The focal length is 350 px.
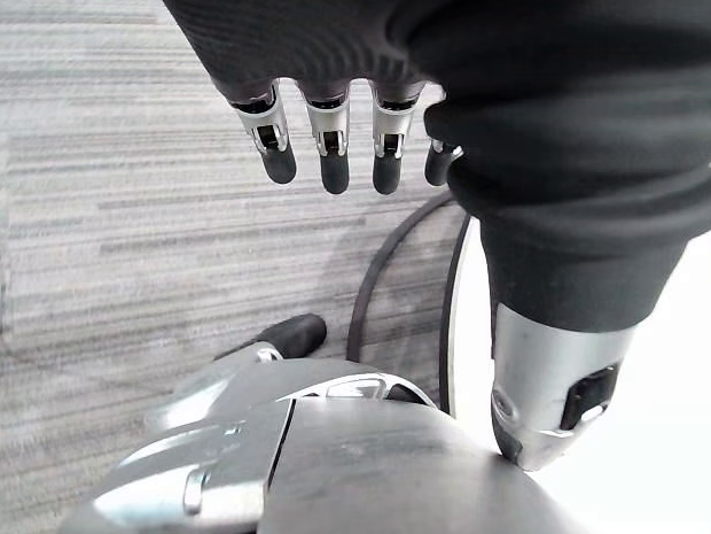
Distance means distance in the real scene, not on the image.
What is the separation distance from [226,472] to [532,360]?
3.46 inches

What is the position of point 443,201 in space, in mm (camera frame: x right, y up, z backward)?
(170, 125, -664)

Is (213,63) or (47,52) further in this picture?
(47,52)

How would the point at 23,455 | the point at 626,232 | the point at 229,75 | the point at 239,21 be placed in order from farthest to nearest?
the point at 23,455
the point at 229,75
the point at 239,21
the point at 626,232

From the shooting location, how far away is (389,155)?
18.1 cm

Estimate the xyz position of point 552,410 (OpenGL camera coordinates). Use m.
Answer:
(0.045, -0.033, -0.077)

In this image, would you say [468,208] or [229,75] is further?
[229,75]

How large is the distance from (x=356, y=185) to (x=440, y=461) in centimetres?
58.0

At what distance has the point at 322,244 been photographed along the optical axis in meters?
0.605

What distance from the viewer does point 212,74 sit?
0.335 feet

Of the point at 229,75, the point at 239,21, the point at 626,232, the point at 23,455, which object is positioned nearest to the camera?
the point at 626,232

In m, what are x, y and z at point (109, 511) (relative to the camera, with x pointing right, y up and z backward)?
(-0.065, -0.065, -0.092)

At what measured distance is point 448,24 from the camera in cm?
5.2

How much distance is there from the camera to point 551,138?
47 mm

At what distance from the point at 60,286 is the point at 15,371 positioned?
0.125 metres

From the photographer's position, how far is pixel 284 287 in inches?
22.73

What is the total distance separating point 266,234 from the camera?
0.589m

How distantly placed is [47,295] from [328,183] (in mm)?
530

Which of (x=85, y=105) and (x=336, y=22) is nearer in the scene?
(x=336, y=22)

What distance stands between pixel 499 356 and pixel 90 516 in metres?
0.114

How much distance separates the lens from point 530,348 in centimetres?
7.0

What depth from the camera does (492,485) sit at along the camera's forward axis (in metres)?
0.089

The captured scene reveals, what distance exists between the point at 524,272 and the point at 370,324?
0.536m
